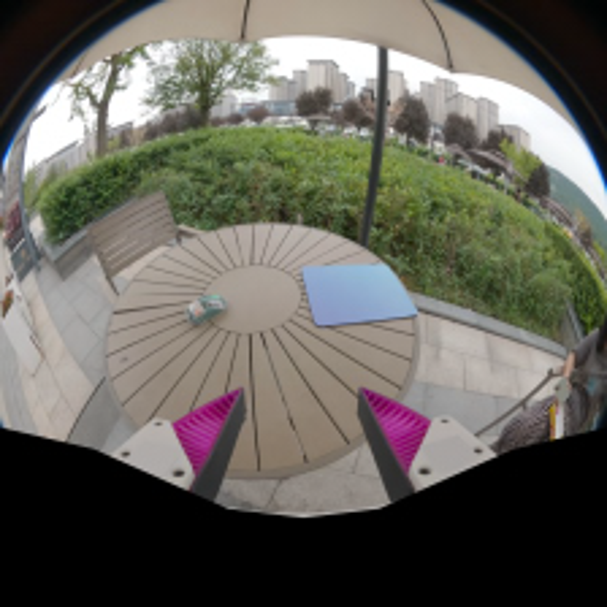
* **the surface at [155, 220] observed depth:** 100.6 cm
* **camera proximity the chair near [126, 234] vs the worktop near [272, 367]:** the worktop
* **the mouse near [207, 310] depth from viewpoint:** 48.5 cm
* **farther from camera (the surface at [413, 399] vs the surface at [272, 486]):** the surface at [413, 399]
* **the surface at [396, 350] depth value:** 46.1 cm
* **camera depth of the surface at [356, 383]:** 40.7 cm
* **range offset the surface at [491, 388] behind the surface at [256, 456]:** 85.7 cm
